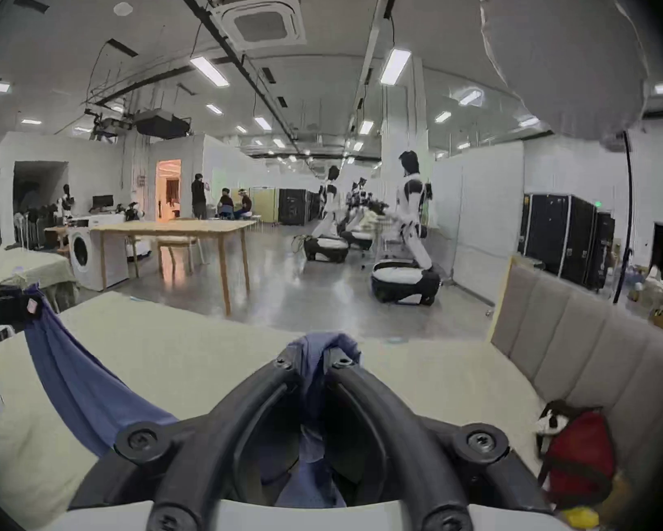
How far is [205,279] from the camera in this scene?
8.533 ft

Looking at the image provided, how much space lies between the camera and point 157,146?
5370 millimetres

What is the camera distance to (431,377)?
63.8cm

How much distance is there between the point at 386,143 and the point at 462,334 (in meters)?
5.016

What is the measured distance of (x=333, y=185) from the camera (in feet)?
11.169

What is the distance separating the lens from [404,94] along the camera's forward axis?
461.9cm

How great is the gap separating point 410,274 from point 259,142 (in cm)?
747.5

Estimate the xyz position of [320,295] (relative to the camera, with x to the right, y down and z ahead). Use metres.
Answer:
(-0.118, 0.322, 2.430)

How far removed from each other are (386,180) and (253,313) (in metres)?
4.677

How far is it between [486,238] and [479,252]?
0.669ft

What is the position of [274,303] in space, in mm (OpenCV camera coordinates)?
(-547, 375, 2187)

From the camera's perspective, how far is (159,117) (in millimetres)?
4056

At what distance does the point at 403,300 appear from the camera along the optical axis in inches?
87.95

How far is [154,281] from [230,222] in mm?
1390

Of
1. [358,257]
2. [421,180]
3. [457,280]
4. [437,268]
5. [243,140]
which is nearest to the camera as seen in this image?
[421,180]

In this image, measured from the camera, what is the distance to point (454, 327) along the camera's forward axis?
1.815 m

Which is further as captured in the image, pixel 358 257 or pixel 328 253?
pixel 358 257

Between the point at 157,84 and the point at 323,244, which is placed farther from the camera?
the point at 157,84

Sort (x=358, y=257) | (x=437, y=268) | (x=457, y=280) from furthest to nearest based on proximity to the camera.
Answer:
(x=358, y=257) > (x=437, y=268) > (x=457, y=280)

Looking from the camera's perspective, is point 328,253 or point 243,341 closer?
point 243,341

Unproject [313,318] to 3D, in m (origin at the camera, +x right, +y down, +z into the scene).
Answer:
(-0.150, 0.458, 1.953)

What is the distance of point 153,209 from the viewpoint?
232.66 inches

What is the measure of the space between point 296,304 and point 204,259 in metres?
2.257
